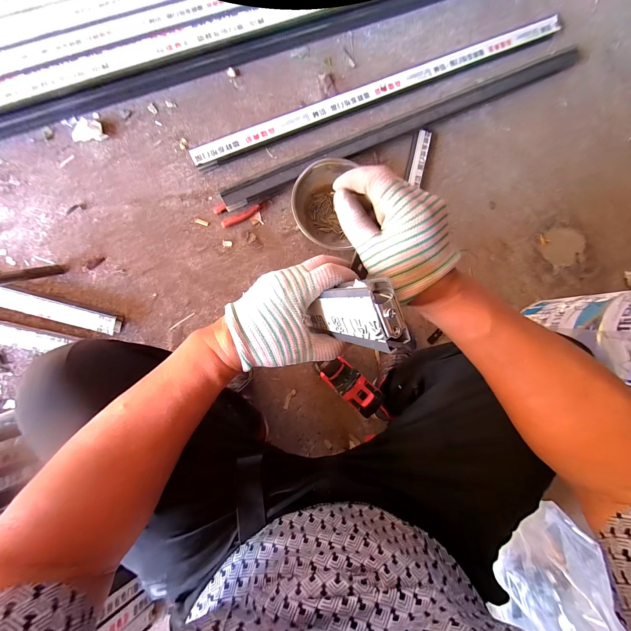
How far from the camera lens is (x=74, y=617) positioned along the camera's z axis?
0.18 metres

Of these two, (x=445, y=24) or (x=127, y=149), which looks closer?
(x=127, y=149)

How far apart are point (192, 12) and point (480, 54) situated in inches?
30.62

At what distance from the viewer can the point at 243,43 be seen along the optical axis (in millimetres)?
688

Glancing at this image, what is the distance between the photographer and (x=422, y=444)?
1.129 ft

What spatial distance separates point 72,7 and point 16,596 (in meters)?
1.05

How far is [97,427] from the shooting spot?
22.5 cm

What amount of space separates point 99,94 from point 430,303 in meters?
0.91

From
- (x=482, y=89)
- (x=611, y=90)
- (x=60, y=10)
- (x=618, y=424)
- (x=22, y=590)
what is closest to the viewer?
(x=22, y=590)

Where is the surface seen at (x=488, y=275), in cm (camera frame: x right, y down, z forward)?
(52.0, -12.0, 81.0)

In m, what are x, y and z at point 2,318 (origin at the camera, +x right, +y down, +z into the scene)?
(-0.733, 0.006, 0.633)

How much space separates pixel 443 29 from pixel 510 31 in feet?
0.67

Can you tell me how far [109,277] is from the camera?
66.9 cm

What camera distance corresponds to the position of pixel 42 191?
0.66 m

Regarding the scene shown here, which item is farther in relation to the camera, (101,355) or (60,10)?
(60,10)

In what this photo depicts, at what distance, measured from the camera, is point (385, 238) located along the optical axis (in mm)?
234

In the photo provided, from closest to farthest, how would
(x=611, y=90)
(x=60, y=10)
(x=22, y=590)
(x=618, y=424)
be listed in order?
(x=22, y=590) → (x=618, y=424) → (x=60, y=10) → (x=611, y=90)

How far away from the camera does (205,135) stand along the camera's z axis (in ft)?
2.36

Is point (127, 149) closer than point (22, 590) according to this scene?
No

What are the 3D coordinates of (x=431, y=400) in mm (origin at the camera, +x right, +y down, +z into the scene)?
(157, 115, 365)

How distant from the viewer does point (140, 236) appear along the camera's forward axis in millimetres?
688

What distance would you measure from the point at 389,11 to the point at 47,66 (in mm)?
886

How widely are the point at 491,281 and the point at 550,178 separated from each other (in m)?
0.38
